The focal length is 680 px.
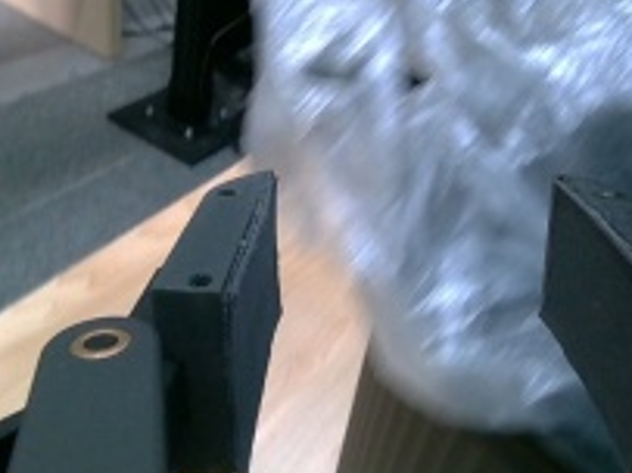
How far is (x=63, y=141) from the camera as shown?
1.71m

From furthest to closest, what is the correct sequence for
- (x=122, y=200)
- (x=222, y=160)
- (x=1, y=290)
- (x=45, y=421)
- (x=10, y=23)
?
(x=10, y=23)
(x=222, y=160)
(x=122, y=200)
(x=1, y=290)
(x=45, y=421)

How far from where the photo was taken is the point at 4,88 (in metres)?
1.84

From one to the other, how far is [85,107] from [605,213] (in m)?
1.90

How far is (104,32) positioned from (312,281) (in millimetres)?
1724

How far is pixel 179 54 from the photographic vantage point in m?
1.72

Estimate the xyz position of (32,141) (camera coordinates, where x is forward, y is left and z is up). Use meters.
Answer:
(1.690, 0.695, 0.236)

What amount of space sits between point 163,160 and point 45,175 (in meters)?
0.28

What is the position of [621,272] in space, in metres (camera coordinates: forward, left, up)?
(0.080, -0.037, -0.004)

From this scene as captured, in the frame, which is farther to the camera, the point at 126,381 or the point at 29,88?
the point at 29,88

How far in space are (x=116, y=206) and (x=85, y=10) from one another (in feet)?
2.67

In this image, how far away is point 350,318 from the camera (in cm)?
54.5

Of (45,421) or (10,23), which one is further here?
(10,23)

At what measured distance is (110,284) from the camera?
53.0 centimetres

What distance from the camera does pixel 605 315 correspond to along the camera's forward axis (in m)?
0.08

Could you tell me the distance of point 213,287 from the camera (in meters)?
0.07

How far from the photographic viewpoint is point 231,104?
1915mm

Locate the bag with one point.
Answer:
(505,113)
